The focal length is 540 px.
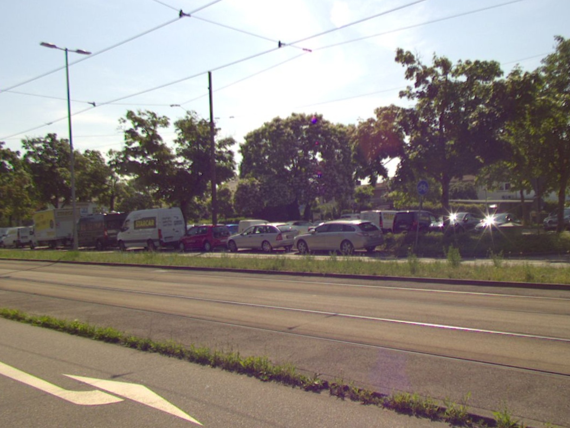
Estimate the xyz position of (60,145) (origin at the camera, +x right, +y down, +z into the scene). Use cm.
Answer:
(-2096, -625, 5228)

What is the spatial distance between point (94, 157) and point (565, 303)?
47.4 m

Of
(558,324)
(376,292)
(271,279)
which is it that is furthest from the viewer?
(271,279)

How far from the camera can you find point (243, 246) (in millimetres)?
28858

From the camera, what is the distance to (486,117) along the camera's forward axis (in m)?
21.8

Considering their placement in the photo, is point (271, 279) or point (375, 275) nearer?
point (375, 275)

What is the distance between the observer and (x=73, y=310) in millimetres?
10758

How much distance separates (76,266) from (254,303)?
15.9 m

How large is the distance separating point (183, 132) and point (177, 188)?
4.13m

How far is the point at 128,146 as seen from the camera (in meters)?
40.4

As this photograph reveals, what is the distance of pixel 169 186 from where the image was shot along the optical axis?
120ft

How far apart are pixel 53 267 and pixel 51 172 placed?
28486 millimetres

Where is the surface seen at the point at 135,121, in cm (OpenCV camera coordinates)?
(-1042, -623, 3870)

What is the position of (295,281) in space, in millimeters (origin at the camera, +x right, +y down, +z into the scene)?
(267, 1698, 13862)

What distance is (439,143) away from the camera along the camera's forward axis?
24017mm

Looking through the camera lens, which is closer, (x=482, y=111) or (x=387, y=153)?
(x=482, y=111)

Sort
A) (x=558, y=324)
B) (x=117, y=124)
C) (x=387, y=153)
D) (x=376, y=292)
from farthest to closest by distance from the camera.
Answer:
1. (x=117, y=124)
2. (x=387, y=153)
3. (x=376, y=292)
4. (x=558, y=324)

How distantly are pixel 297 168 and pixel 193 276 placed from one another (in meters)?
48.6

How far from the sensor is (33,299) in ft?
42.6

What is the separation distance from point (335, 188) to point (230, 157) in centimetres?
2420

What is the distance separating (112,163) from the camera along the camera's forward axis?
35.8 meters

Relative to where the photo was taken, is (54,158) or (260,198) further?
(260,198)

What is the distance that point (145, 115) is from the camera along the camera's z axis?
3831 cm
